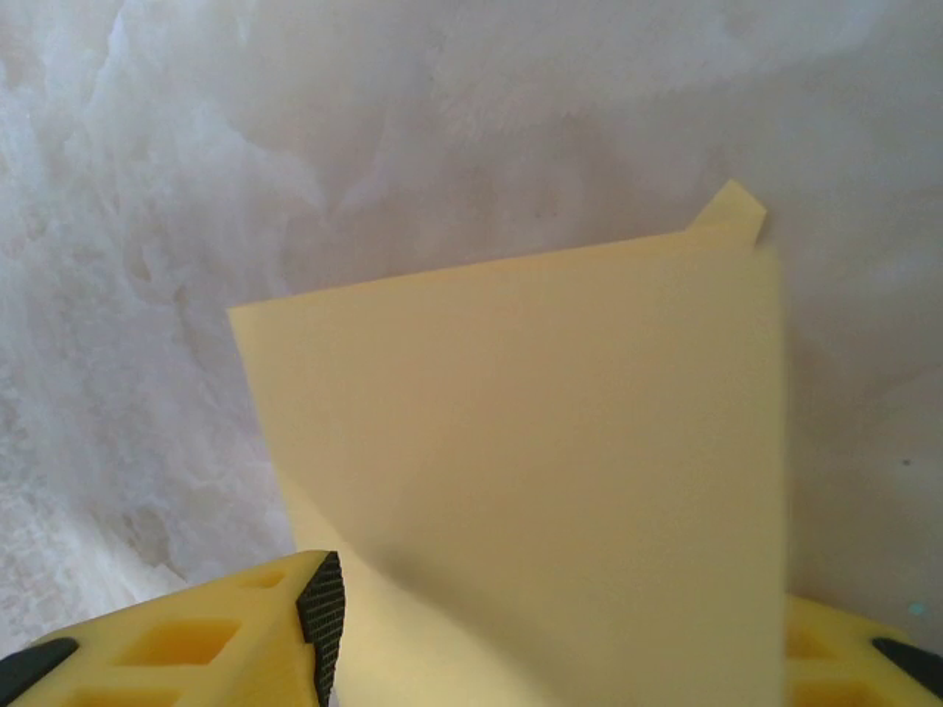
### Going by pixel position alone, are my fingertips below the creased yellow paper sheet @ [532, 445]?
yes

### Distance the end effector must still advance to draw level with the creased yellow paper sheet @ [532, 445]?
0.9 cm

